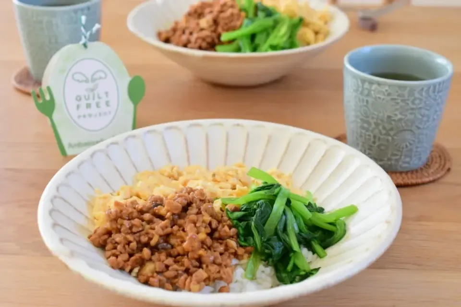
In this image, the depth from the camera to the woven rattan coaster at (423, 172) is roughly 58 cm.
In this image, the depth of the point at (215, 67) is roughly 66 cm.
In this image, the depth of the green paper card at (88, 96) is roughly 60 cm.
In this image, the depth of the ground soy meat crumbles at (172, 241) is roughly 48 cm.
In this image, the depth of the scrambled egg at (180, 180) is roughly 53 cm.
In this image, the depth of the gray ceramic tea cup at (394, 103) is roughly 55 cm.
